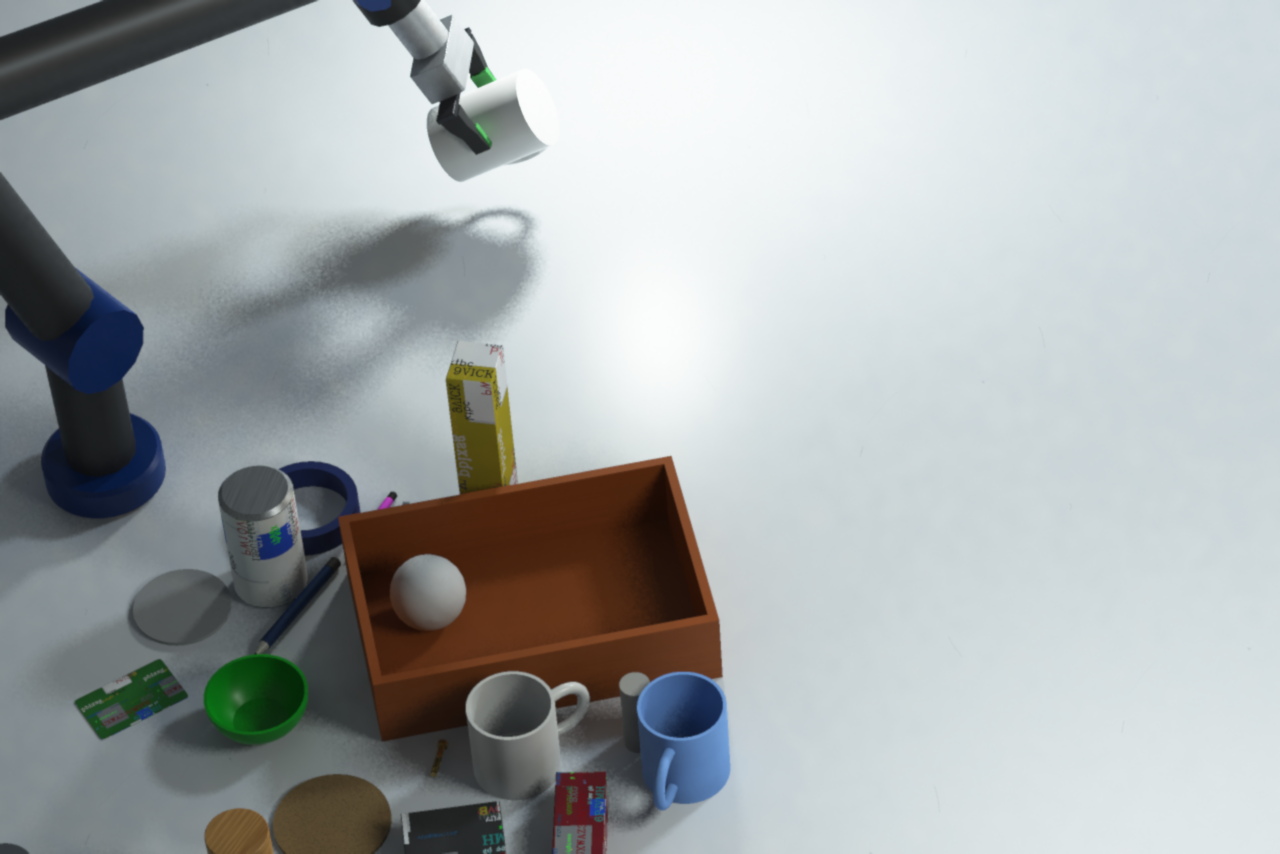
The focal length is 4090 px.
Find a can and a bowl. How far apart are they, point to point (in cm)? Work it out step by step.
Can: pixel (263, 536), depth ≈ 355.6 cm
Bowl: pixel (256, 698), depth ≈ 355.0 cm
Offset across the image ≈ 14.1 cm
Depth offset = 355.6 - 355.0 = 0.6 cm
Total distance = sqrt(offset across the image^2 + depth offset^2) = sqrt(14.1^2 + 0.6^2) = 14.1 cm
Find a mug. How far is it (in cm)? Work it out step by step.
Pixel: (683, 738)
Opposite edges: (678, 672), (689, 803)
Size in the image = sqrt((689 - 678)^2 + (803 - 672)^2) = 131 px
Physical size ≈ 11.1 cm
Depth = focal length * physical size / size in the image = 4090 * 11.1 / 131 = 346.6 cm
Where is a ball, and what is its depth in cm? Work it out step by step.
Pixel: (427, 592)
Opposite edges: (390, 592), (465, 592)
Size in the image = 465 - 390 = 75 px
Physical size ≈ 6.5 cm
Depth = focal length * physical size / size in the image = 4090 * 6.5 / 75 = 354.5 cm
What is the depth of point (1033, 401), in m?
3.755
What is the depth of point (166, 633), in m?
3.608
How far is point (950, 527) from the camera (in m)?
3.652
